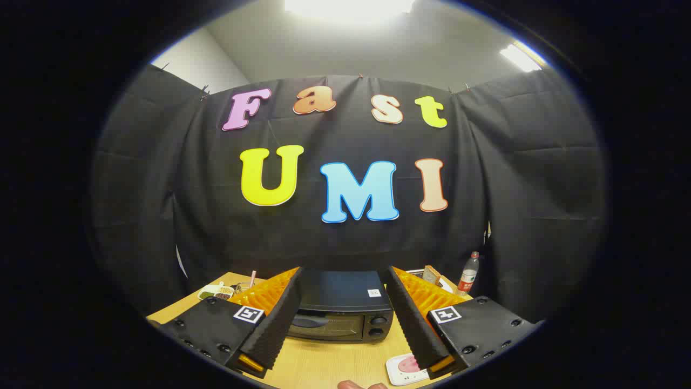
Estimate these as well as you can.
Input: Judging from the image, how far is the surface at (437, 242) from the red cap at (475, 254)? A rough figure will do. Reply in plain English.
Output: Straight-line distance, the surface at (437, 242) to the red cap at (475, 254): 0.28 m.
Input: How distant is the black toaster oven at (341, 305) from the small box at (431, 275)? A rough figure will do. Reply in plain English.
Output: The small box at (431, 275) and the black toaster oven at (341, 305) sit about 0.30 m from each other.
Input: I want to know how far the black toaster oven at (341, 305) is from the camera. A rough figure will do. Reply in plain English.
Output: From the viewpoint of this photo, the black toaster oven at (341, 305) is 0.32 m away.
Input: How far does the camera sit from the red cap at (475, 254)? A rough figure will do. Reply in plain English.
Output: The picture puts the red cap at (475, 254) at a depth of 0.50 m.
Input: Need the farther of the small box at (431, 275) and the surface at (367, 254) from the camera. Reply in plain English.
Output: Between the surface at (367, 254) and the small box at (431, 275), the one that lies farther from the camera is the surface at (367, 254).
